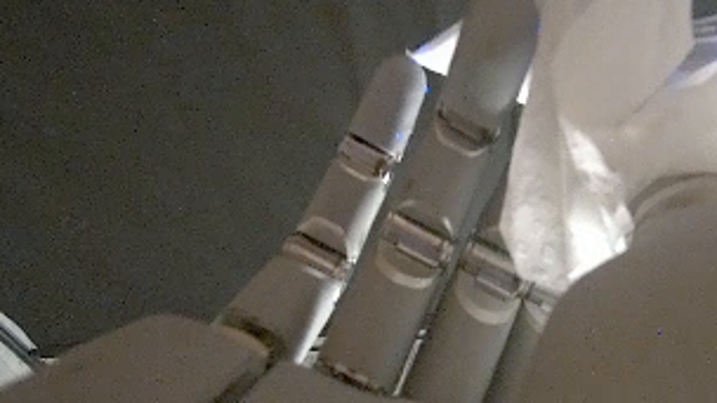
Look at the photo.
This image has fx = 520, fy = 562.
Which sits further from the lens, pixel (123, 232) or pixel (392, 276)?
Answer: It would be pixel (123, 232).
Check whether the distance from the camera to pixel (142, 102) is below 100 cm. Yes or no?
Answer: Yes
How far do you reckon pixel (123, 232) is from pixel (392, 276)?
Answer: Straight line: 71.5 cm.
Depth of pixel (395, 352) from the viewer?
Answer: Roughly 11.0 cm.
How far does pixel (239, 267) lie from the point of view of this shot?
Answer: That's 79.0 cm.
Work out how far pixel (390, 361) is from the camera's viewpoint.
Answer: Its depth is about 10.9 cm.
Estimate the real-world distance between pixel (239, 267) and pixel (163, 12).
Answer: About 33.2 cm, straight-line.
